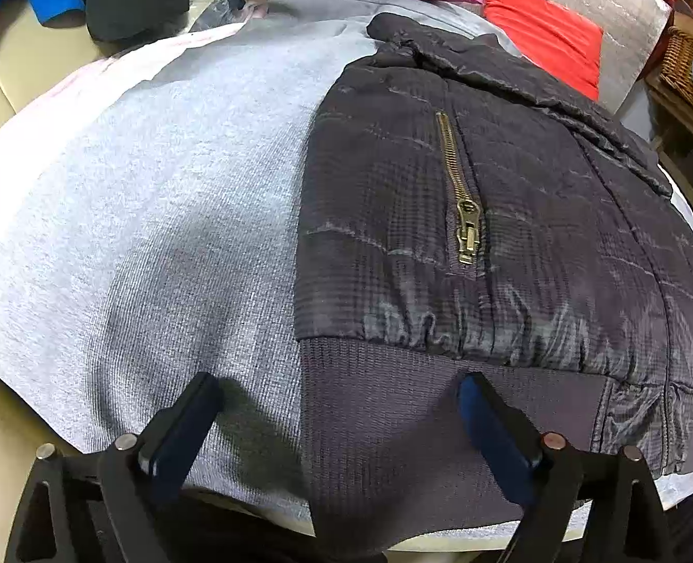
Question: Roughly how far is the surface at (233,484) from the surface at (254,310) in the actual scene, in centimetres? Return JSON.
Answer: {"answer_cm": 7.0}

Question: Distance from the surface at (239,98) to the surface at (287,416), in centimetres? Return JSON.
Answer: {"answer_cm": 21.5}

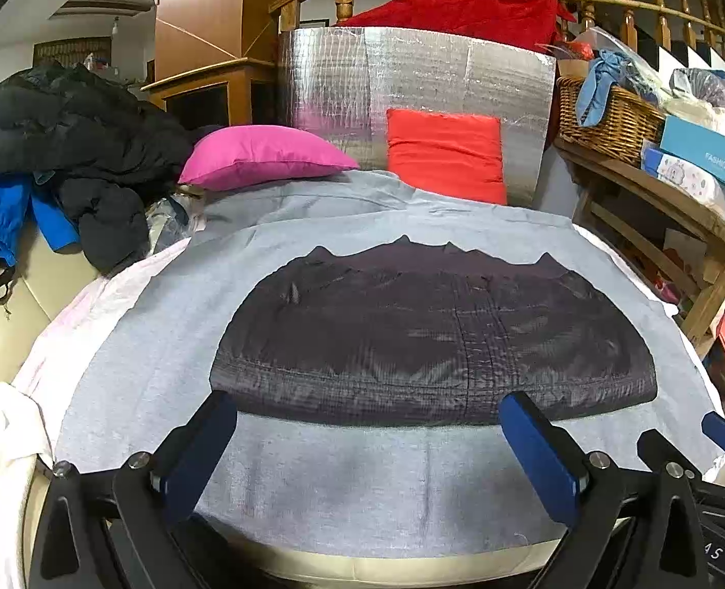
Question: Roughly how far is the surface at (505,59) from the surface at (300,476) in the actual scene, in centimetres? Return JSON.
Answer: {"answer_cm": 119.7}

Question: Distance from the surface at (317,553) to the surface at (446,396), in centimetres? Return JSON.
Answer: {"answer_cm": 18.3}

